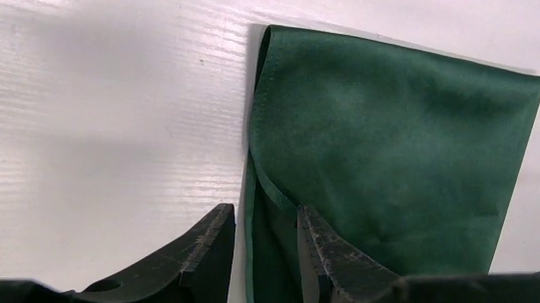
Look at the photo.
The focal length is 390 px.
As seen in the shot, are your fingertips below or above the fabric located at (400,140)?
Below
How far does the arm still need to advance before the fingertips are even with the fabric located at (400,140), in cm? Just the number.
11.8
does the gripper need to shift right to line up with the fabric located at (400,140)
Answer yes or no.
Yes
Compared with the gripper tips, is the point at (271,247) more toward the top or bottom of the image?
Bottom
